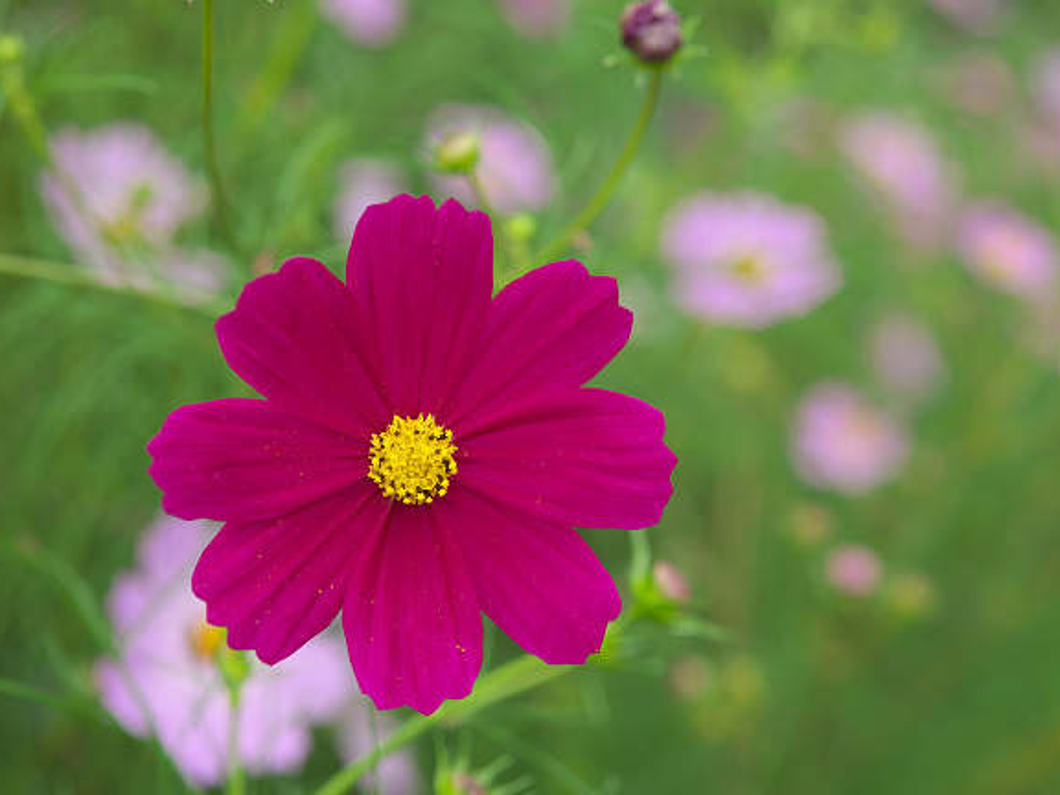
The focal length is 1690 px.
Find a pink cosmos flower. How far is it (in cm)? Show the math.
Location: (416, 457)
Endpoints: (203, 597), (630, 317)
Size in pixels = sqrt((630 - 203)^2 + (597 - 317)^2) = 511 px
True size: about 7.1 cm
Distance from the camera = focal length * true size / size in pixels = 1690 * 7.1 / 511 = 23.5 cm
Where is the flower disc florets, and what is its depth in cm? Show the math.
Location: (413, 459)
Endpoints: (391, 497), (435, 422)
Size in pixels = sqrt((435 - 391)^2 + (497 - 422)^2) = 87 px
True size: about 1.3 cm
Distance from the camera = focal length * true size / size in pixels = 1690 * 1.3 / 87 = 25.3 cm
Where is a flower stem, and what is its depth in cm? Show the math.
Location: (611, 177)
Endpoints: (543, 262), (663, 70)
Size in pixels = sqrt((663 - 543)^2 + (262 - 70)^2) = 226 px
True size: about 3.5 cm
Distance from the camera = focal length * true size / size in pixels = 1690 * 3.5 / 226 = 26.2 cm
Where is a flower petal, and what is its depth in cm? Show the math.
Location: (422, 295)
Endpoints: (422, 197), (424, 411)
Size in pixels = sqrt((424 - 422)^2 + (411 - 197)^2) = 214 px
True size: about 3.0 cm
Distance from the camera = focal length * true size / size in pixels = 1690 * 3.0 / 214 = 23.7 cm
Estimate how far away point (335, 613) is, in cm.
23.3
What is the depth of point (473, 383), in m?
0.241
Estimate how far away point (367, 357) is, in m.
0.241
